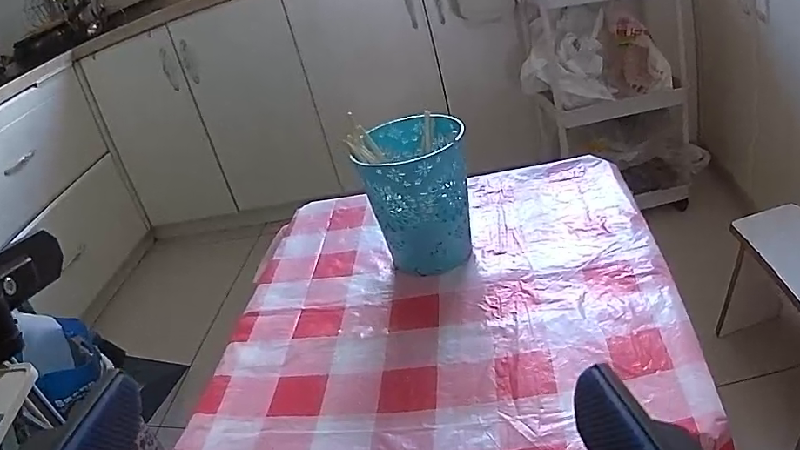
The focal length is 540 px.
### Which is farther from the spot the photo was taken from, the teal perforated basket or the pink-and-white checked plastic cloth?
teal perforated basket

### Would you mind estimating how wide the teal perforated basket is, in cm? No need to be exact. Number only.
11

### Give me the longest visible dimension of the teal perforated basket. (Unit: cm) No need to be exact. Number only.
19

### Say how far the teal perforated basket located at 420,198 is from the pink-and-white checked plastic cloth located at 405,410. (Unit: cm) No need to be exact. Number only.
23

